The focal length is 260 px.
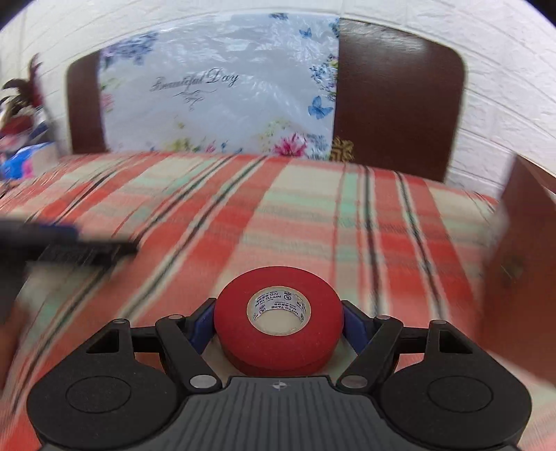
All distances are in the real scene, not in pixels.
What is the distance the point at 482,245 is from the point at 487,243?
0.057ft

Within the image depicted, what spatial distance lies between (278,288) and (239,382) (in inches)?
2.80

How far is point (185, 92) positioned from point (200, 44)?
0.090 m

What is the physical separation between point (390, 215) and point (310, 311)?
7.06 inches

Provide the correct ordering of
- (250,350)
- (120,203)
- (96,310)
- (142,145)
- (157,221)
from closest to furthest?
(250,350)
(96,310)
(157,221)
(120,203)
(142,145)

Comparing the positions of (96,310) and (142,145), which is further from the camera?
(142,145)

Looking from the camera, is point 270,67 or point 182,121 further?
point 182,121

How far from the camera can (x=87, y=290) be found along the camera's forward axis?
0.147 meters

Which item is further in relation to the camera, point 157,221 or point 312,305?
point 157,221

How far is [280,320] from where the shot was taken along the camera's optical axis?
0.121 m

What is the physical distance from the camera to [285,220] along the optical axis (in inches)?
9.25

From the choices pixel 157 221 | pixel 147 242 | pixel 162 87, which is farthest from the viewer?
pixel 162 87

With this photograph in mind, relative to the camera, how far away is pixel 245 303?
0.386 feet

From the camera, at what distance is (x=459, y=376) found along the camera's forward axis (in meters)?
0.050

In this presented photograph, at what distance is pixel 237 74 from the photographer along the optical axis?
1.087 ft

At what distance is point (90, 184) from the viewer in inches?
11.01

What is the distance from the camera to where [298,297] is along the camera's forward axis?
122mm

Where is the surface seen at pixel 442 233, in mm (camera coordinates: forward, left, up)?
(230, -166, 13)

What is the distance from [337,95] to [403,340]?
35.6 cm

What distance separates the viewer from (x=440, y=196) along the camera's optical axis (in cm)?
29.0

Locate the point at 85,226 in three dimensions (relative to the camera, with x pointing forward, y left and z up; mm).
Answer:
(211, 204, 21)

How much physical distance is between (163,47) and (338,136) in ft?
1.126

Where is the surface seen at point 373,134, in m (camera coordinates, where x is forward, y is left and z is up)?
(0.348, -0.139, 0.168)
